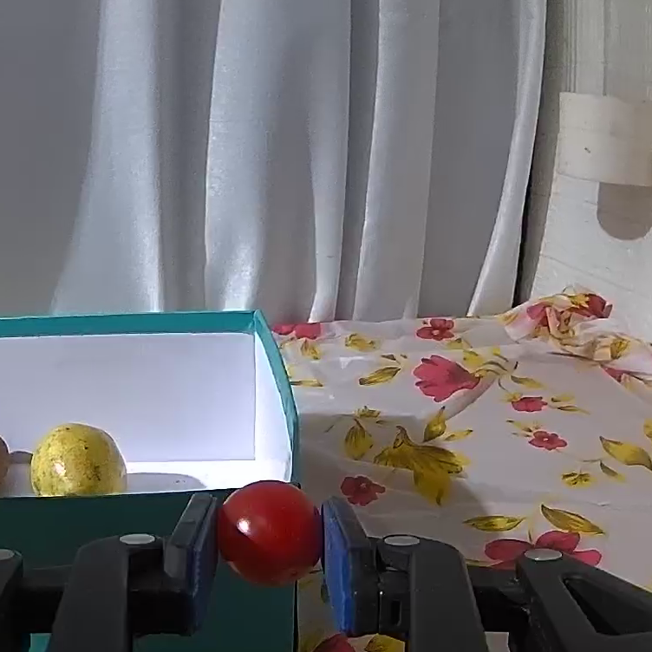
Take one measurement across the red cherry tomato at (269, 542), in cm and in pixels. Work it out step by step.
True span ≈ 2.2 cm
Endpoints: (269, 480), (269, 585)
Apparent span = 585 - 480 = 105 px
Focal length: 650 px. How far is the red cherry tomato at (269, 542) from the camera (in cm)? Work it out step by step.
Depth = focal length · true span / apparent span = 650 · 2.2 / 105 = 13.6 cm
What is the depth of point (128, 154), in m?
0.568
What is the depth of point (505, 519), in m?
0.375
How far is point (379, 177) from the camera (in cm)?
62.6
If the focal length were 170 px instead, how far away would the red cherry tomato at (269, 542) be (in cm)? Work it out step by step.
Depth = focal length · true span / apparent span = 170 · 2.2 / 105 = 3.6 cm
